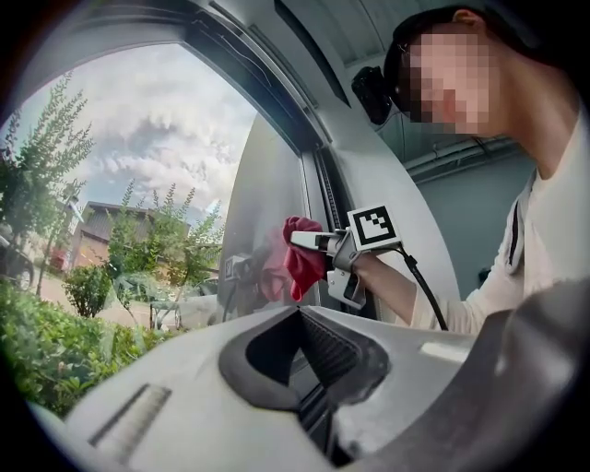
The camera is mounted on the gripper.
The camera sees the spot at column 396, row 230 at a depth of 17 cm.
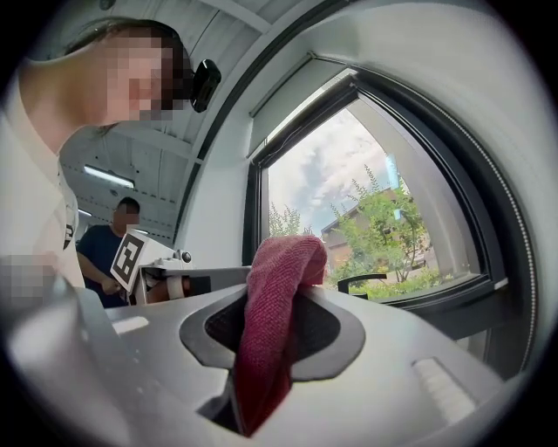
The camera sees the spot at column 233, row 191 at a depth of 63 cm.
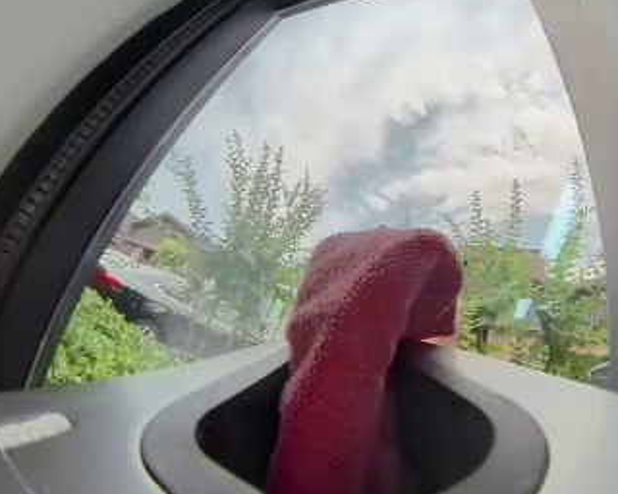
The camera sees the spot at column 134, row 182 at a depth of 35 cm.
